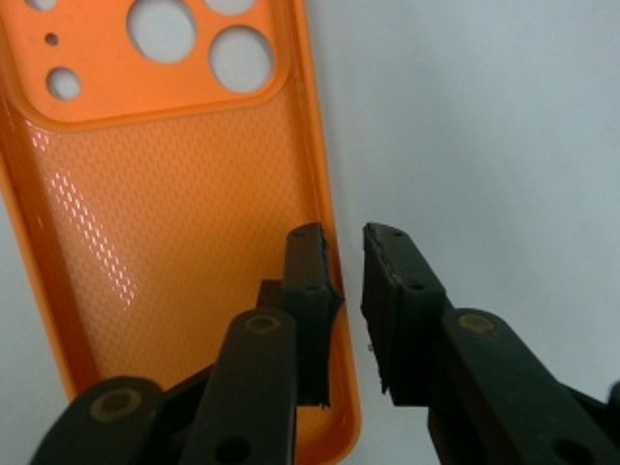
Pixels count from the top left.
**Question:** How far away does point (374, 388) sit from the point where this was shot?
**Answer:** Roughly 13.3 centimeters from the viewpoint.

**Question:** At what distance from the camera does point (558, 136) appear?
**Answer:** About 13.2 centimeters.

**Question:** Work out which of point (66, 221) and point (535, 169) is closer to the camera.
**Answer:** Point (66, 221) sits closer.

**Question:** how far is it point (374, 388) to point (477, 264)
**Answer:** Just about 5.1 centimeters.

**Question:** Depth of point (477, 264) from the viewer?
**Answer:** 13.4 centimeters or so.

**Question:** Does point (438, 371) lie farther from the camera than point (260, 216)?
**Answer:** no

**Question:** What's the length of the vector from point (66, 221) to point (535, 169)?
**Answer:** I'd say 13.6 centimeters.

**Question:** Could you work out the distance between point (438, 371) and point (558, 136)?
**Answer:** They're about 10.0 centimeters apart.

